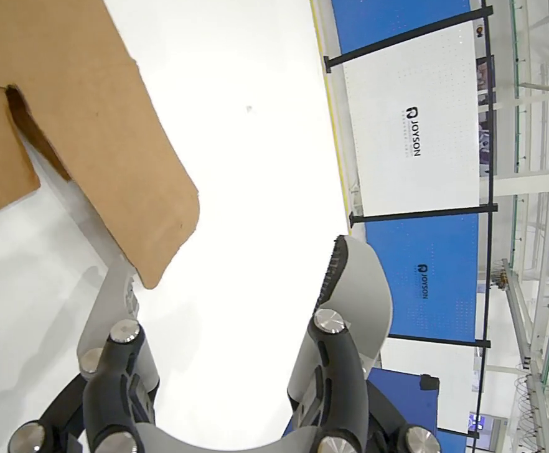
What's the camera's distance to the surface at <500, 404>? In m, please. About 4.888 m.
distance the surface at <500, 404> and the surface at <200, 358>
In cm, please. About 666.4 cm.
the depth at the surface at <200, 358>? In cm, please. About 19.1 cm.
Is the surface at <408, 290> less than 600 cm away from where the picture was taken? Yes.
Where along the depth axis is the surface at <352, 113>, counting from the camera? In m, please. About 3.068 m.
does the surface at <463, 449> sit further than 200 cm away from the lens Yes.
